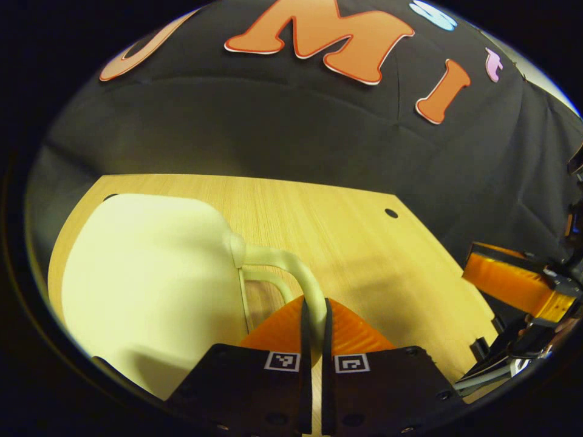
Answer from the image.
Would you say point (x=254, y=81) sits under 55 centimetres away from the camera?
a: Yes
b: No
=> a
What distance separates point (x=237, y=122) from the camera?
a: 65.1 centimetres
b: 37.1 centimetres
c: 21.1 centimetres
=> b
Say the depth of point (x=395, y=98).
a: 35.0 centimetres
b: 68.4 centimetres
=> a
